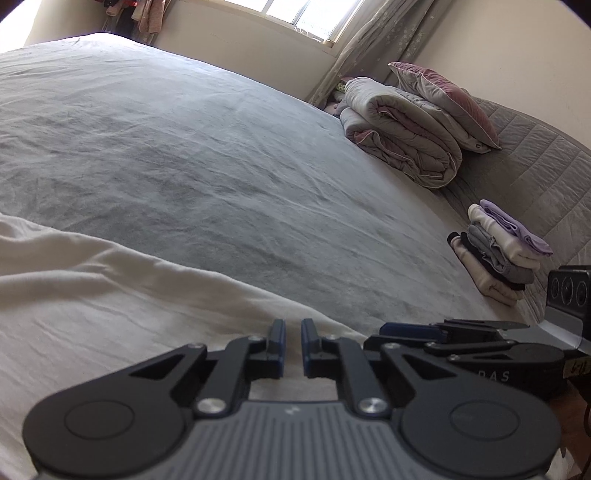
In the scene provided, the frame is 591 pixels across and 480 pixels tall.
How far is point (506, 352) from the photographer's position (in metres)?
0.13

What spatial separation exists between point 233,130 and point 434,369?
488mm

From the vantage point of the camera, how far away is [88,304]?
4.94 inches

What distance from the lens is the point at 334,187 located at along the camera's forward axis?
0.47 metres

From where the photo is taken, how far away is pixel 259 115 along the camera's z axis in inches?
24.62

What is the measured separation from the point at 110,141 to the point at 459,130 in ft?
3.97

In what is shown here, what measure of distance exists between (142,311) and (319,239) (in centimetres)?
21.6

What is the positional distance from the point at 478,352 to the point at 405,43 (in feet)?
8.96

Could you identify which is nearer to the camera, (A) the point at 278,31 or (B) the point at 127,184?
(B) the point at 127,184

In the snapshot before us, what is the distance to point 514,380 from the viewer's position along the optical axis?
0.11 meters

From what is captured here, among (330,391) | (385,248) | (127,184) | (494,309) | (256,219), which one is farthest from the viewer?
(494,309)

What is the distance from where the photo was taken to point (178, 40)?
1.67m

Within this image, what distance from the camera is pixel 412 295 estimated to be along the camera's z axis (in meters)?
0.33

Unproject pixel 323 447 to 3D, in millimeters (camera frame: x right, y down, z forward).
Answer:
(7, 39, 48)

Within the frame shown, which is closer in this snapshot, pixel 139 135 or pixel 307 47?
pixel 139 135

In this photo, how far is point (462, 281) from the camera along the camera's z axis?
18.91 inches

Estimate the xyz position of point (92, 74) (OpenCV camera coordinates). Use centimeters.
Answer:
(-45.6, -42.5, 39.6)

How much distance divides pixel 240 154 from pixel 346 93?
3.719 feet

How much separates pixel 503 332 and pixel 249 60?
8.351ft

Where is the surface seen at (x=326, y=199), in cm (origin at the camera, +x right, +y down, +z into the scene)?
(5.4, -9.3, 41.7)

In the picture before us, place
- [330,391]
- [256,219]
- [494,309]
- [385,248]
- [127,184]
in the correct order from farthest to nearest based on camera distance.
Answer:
[494,309], [385,248], [256,219], [127,184], [330,391]

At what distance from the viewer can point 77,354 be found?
0.10 m

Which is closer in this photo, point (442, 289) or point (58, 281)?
point (58, 281)
